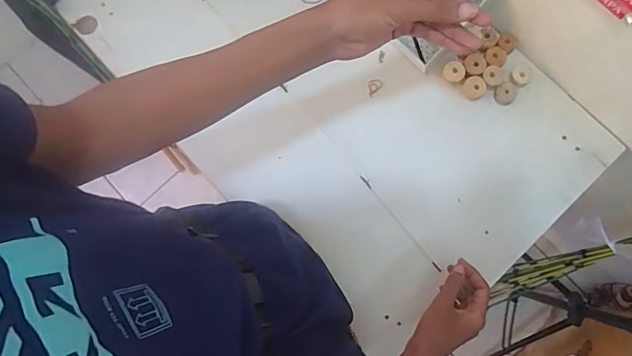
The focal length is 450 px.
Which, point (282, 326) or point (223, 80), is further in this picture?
point (282, 326)

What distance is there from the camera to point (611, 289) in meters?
1.07

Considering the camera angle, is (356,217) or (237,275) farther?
(356,217)

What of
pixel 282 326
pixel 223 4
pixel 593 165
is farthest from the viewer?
pixel 223 4

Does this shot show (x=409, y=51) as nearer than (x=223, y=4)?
Yes

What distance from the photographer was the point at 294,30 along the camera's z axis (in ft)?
1.29

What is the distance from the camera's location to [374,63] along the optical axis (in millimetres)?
716

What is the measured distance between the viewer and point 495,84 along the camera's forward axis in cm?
66.9

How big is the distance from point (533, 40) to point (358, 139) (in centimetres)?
30.4

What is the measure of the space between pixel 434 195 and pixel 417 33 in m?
0.31

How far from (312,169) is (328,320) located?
26.3cm

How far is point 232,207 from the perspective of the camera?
543 mm

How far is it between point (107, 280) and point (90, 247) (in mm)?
23

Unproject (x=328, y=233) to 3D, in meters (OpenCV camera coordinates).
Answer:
(0.022, 0.083, 0.689)

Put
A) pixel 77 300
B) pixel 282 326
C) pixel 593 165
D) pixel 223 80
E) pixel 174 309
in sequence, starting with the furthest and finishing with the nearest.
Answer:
pixel 593 165
pixel 282 326
pixel 223 80
pixel 174 309
pixel 77 300

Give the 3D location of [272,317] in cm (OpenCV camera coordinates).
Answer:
(-3.9, 13.3, 44.9)

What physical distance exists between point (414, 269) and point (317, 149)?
0.23 metres

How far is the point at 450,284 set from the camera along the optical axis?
1.833ft

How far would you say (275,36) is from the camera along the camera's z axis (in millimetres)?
399

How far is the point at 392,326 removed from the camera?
657mm

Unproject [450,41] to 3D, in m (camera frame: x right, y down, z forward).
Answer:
(0.126, -0.127, 0.407)

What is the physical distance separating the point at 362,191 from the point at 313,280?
0.696 ft

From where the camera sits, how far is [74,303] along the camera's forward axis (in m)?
0.28
